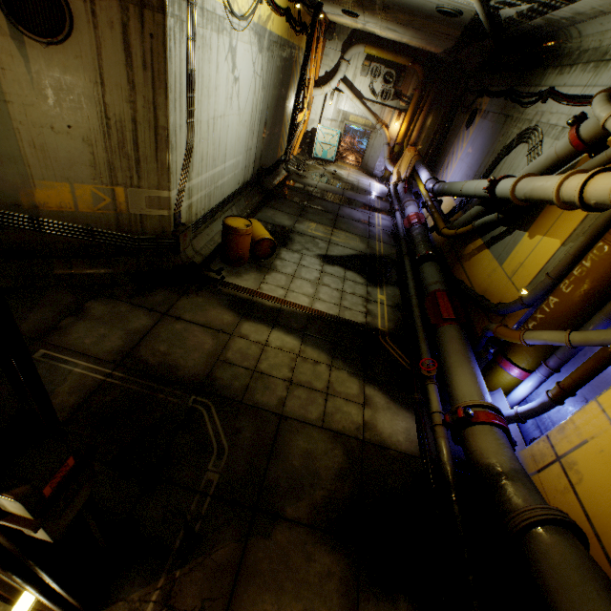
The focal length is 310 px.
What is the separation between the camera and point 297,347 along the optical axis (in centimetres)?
678

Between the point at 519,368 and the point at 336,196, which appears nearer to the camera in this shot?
the point at 519,368

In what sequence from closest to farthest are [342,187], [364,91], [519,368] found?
1. [519,368]
2. [342,187]
3. [364,91]

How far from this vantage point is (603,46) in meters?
6.84

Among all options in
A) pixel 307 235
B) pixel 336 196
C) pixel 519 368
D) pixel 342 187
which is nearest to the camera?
pixel 519 368

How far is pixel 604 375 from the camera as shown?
510cm

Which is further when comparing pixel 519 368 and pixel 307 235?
pixel 307 235

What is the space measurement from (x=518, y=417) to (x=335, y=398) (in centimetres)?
355

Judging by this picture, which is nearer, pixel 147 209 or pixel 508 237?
pixel 147 209

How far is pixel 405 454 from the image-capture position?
538 centimetres

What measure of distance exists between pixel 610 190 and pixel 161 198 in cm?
764

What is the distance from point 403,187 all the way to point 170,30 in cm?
1503

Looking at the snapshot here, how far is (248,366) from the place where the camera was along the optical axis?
605 cm

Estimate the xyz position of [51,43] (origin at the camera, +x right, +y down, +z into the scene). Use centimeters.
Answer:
(-379, -390, 455)

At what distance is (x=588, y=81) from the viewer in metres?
6.99

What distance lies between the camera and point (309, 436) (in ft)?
17.1

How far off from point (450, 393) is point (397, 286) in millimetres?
4444

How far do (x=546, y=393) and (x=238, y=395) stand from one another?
5.60 metres

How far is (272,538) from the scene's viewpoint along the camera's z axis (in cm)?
398

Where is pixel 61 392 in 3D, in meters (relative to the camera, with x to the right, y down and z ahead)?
(-3.81, 1.36, 4.77)

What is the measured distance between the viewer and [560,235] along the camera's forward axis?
6.39 meters

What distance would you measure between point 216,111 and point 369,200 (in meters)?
11.1

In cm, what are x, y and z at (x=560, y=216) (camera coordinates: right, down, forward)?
(548, -192, 655)
